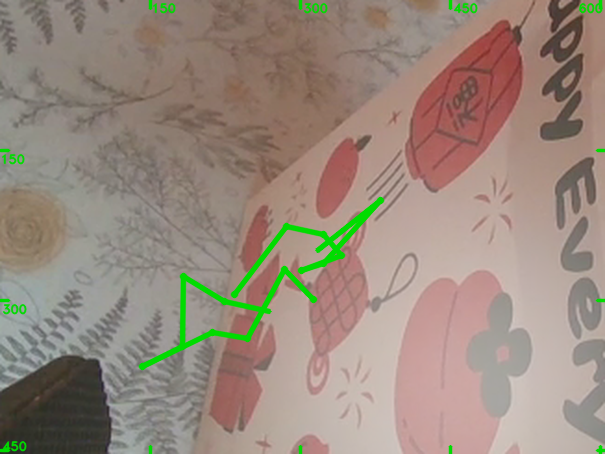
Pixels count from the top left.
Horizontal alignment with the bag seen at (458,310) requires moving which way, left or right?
right

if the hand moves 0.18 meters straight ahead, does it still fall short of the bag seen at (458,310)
No.

